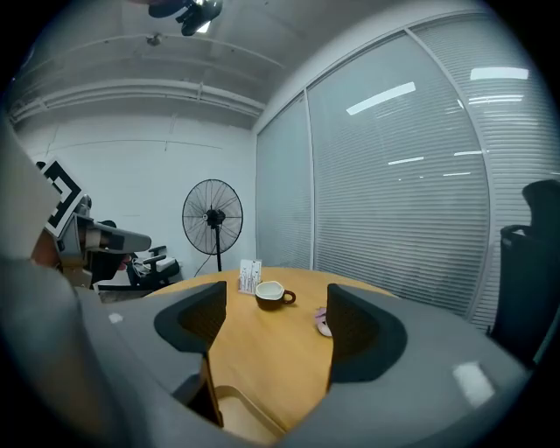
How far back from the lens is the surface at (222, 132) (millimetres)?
1725 mm
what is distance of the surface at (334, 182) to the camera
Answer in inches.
33.9 in
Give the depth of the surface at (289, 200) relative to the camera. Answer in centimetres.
126.0 cm
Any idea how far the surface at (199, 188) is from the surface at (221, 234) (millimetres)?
519 mm
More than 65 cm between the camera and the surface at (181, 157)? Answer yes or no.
Yes
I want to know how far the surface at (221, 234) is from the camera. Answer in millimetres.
1309 mm
